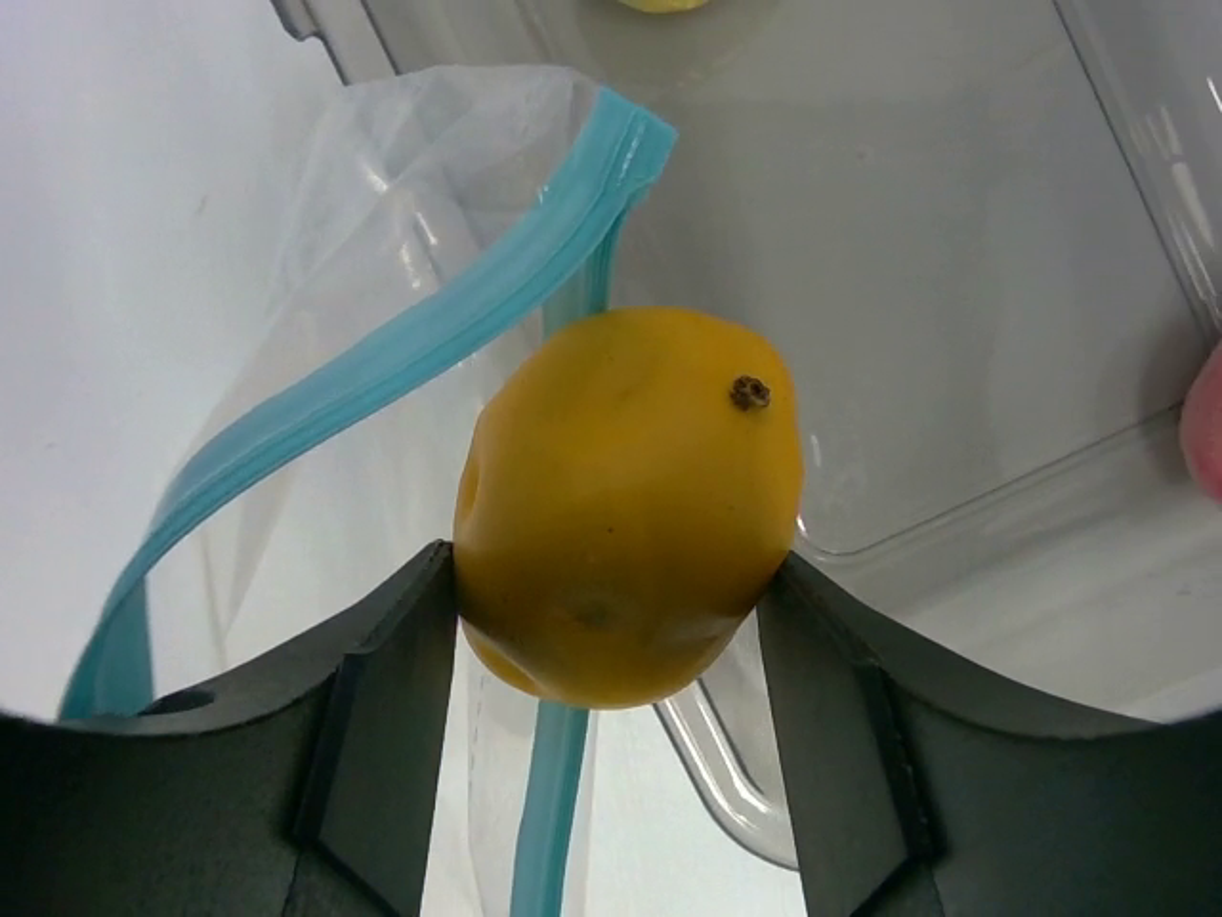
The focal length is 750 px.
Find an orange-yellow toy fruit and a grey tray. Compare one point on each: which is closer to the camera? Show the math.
Orange-yellow toy fruit: pixel (621, 478), depth: about 11.0 cm
Grey tray: pixel (917, 287), depth: about 29.6 cm
Comparison: 11.0 < 29.6
Closer: orange-yellow toy fruit
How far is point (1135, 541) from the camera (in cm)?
29.7
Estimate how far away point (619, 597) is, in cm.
11.4
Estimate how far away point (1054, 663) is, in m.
0.305
